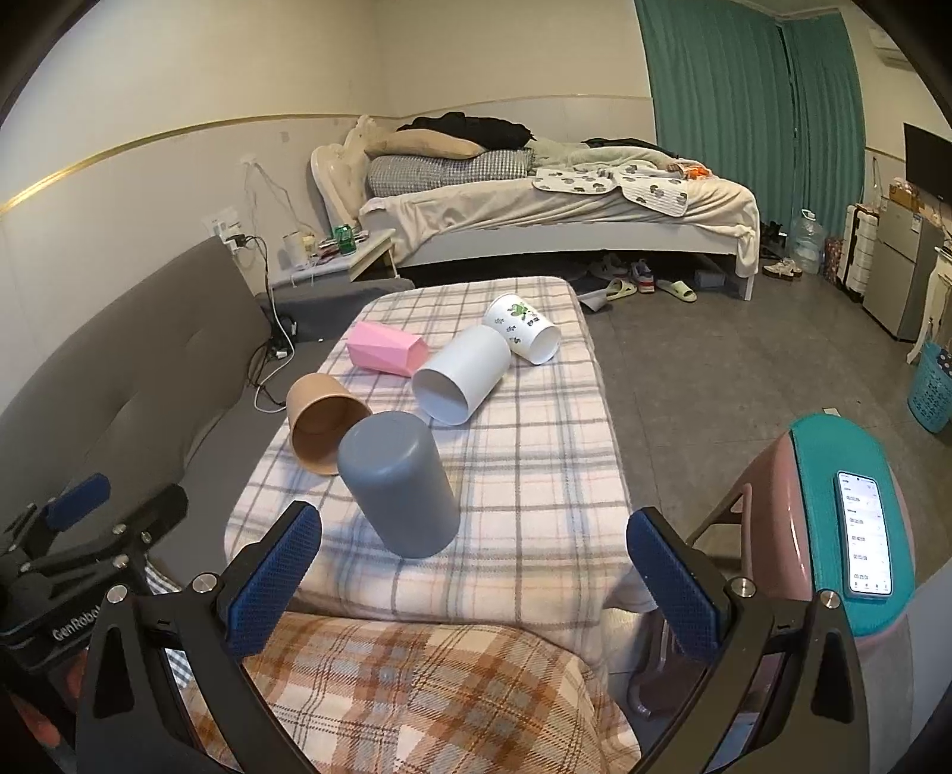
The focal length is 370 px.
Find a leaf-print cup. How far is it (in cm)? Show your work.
Pixel: (527, 334)
Endpoints: (490, 304), (555, 355)
Span in pixels = √((555 - 490)² + (355 - 304)²) = 83 px
Physical span ≈ 10.2 cm
Depth = focal length · physical span / span in pixels = 370 · 10.2 / 83 = 45.5 cm
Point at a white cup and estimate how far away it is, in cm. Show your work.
Pixel: (462, 381)
Endpoints: (439, 350), (486, 398)
Span in pixels = √((486 - 439)² + (398 - 350)²) = 67 px
Physical span ≈ 6.8 cm
Depth = focal length · physical span / span in pixels = 370 · 6.8 / 67 = 37.6 cm
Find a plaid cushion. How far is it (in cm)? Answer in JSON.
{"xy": [417, 697], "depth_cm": 15.4}
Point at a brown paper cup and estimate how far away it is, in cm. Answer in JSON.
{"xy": [322, 420], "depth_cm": 40.5}
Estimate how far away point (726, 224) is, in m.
1.279
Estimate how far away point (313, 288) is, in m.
1.089
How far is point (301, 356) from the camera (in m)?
1.012
